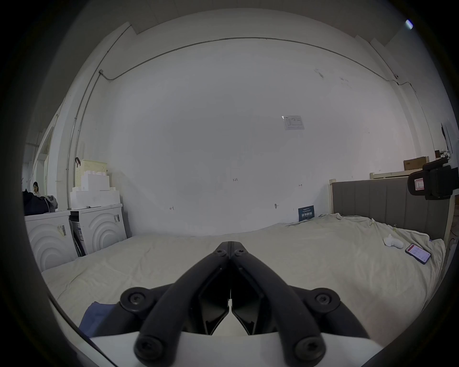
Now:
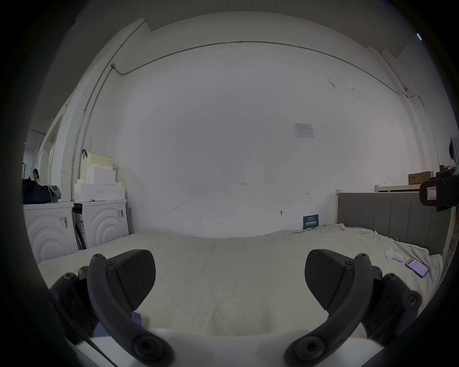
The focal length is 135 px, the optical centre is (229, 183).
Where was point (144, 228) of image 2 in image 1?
[141, 231]
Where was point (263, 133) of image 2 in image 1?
[252, 127]
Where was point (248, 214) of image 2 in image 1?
[243, 209]
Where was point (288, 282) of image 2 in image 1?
[283, 275]
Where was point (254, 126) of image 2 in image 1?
[243, 121]
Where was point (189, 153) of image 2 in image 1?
[180, 153]
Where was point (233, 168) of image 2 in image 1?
[224, 164]
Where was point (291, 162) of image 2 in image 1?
[282, 155]
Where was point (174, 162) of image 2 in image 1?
[165, 163]
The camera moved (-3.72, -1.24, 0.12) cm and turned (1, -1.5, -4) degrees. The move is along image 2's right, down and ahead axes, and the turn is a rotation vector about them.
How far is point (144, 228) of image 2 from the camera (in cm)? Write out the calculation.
In image 1: (141, 231)
Lens distortion: too large to triangulate
Depth by eye ~ 125.7 cm
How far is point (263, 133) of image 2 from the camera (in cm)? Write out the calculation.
In image 1: (252, 127)
Lens distortion: small
Corrected for the turn = (252, 127) rotated by (-1, 1.5, 4) degrees = (259, 131)
Parallax in x = 259 - 263 = -4 px, too small to triangulate
Depth by eye ~ 122.0 cm
